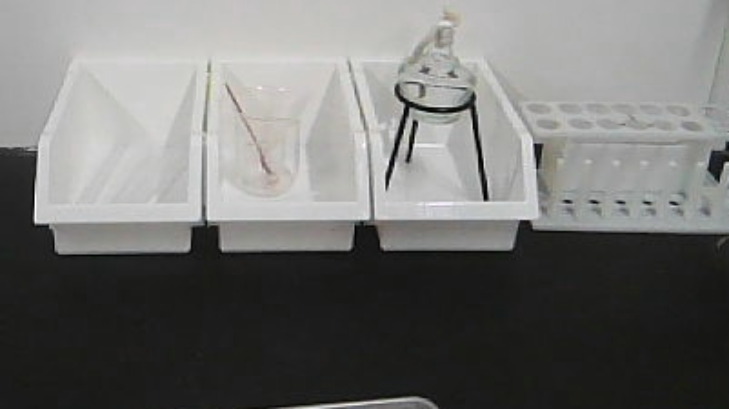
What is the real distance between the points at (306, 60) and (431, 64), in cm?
17.3
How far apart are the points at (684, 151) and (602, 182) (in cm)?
9.0
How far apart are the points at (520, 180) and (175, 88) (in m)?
0.391
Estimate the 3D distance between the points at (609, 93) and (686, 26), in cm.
11.1
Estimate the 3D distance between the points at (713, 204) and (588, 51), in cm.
21.2
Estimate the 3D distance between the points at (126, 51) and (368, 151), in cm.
31.7
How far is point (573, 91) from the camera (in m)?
1.041
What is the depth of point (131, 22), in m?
0.998
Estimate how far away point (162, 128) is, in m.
1.040
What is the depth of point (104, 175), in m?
0.994
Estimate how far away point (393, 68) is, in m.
1.010
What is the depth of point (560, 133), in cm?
91.6
